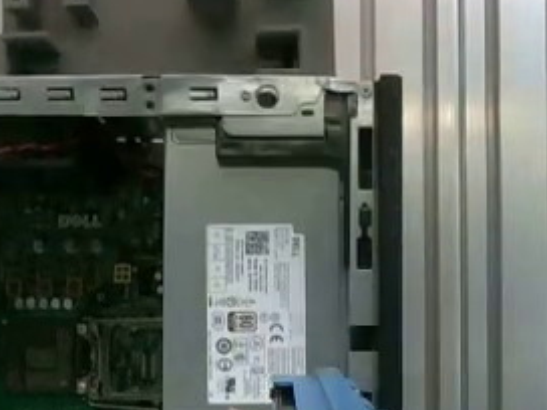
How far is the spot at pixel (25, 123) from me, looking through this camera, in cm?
34.7 centimetres
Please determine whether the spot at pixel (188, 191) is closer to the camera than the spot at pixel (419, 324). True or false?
True
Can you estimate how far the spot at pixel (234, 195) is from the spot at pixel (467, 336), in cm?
22.3 centimetres
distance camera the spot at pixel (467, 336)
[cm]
50.0 centimetres
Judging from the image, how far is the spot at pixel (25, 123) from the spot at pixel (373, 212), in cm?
15.3 centimetres
